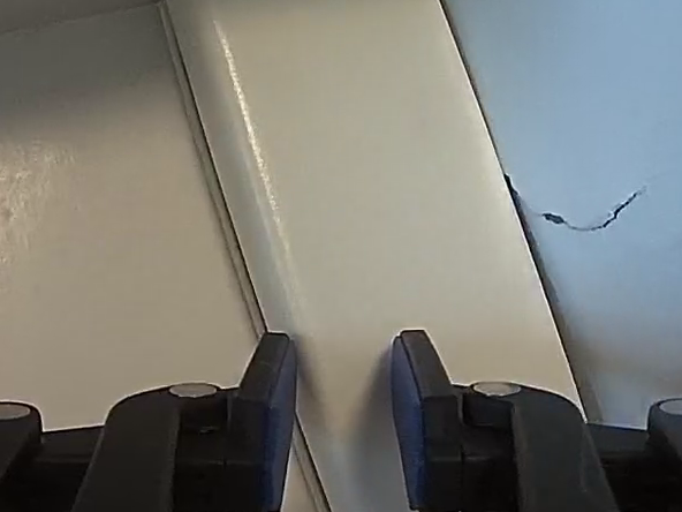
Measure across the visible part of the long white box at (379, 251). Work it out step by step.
Physical size ≈ 6.3 cm
Opposite edges: (254, 290), (516, 209)
Size in the image = √((516 − 254)² + (290 − 209)²) = 274 px
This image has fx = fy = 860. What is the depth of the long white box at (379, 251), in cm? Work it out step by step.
Depth = focal length × physical size ÷ size in the image = 860 × 6.3 ÷ 274 = 19.8 cm
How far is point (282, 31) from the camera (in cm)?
18.5
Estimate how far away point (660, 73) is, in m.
0.15
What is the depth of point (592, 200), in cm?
17.9
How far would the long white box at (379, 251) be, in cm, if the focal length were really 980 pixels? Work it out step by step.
Depth = focal length × physical size ÷ size in the image = 980 × 6.3 ÷ 274 = 22.5 cm
